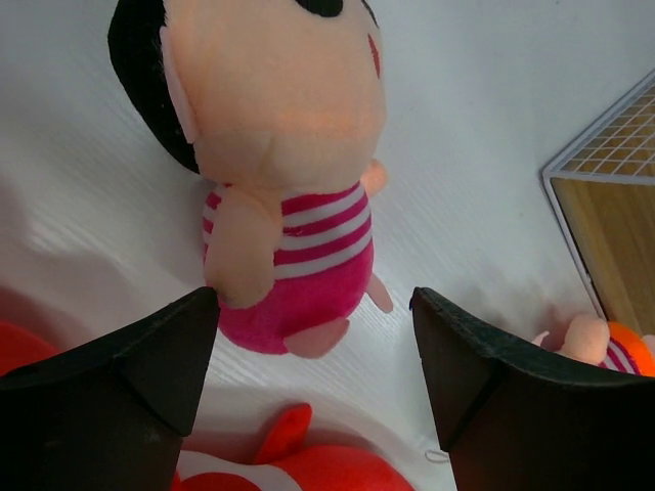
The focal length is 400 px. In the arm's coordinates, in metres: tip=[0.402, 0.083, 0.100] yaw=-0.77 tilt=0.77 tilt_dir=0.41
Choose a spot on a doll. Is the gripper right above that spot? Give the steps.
Doll: pixel (273, 81)
Going straight down, the gripper lands at: (301, 283)
Offset right in the picture ≈ -0.017 m
Offset up in the picture ≈ 0.072 m
Picture right, in the arm's axes = (cos(yaw), sin(yaw)) = (cos(-0.77), sin(-0.77)) = (0.718, -0.696)
Picture up, in the arm's axes = (-sin(yaw), cos(yaw)) = (0.696, 0.718)
Move = offset right * picture right + offset up * picture up = -0.017 * (0.718, -0.696) + 0.072 * (0.696, 0.718) = (0.038, 0.064) m
Goal = tip + move = (0.402, 0.083) + (0.038, 0.064) = (0.440, 0.147) m
Distance to move = sqrt(0.038^2 + 0.064^2) = 0.074 m
Lined up (within 0.02 m)? 0.074 >= 0.02, so no
